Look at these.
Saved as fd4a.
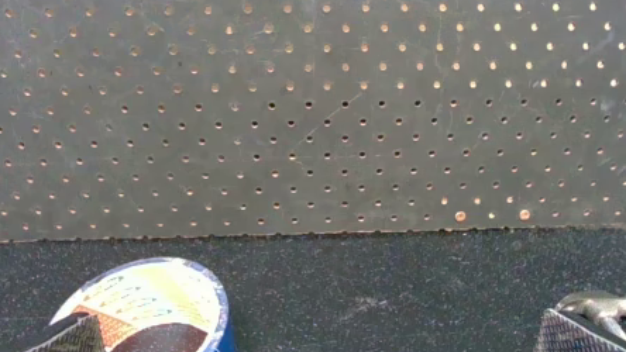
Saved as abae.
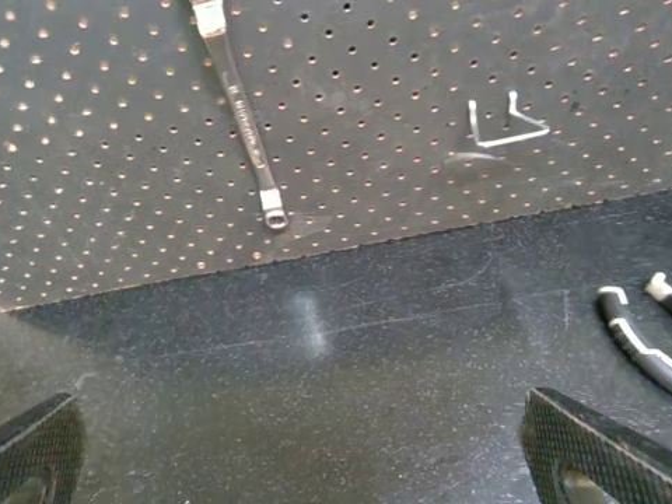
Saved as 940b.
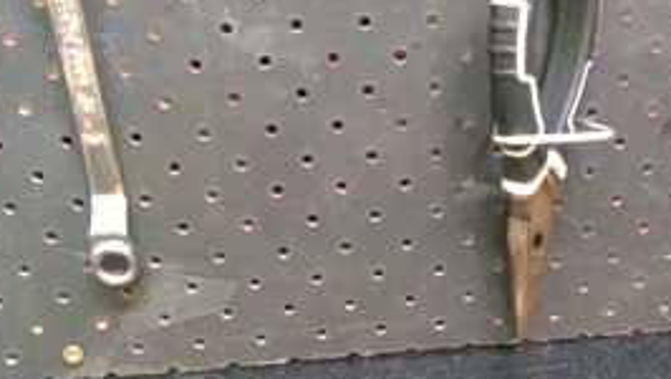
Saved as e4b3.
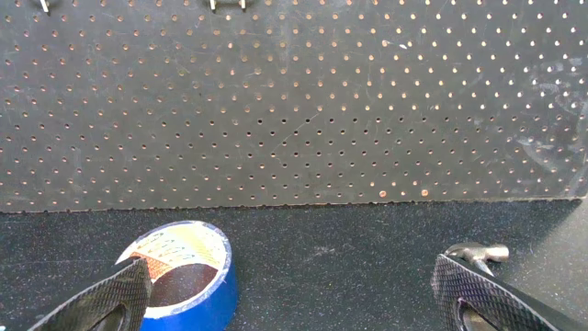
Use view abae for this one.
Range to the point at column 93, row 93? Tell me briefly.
28.3 cm, roughly.
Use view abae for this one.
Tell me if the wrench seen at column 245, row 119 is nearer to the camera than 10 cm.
nope
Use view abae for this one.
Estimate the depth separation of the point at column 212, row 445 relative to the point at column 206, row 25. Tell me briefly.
Around 6.9 cm deeper.
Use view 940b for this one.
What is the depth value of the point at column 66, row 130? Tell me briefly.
Approximately 32.8 cm.
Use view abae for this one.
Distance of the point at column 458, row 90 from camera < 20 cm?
nope
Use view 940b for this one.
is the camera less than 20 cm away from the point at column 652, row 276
nope
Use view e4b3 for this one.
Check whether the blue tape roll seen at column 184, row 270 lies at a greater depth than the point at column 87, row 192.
nope
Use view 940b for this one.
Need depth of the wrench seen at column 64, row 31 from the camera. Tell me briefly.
Looks like 30.6 cm.
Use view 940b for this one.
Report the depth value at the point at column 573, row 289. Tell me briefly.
The depth is 35.4 cm.
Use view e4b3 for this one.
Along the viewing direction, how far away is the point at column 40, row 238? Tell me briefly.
I'd estimate 32.2 cm.
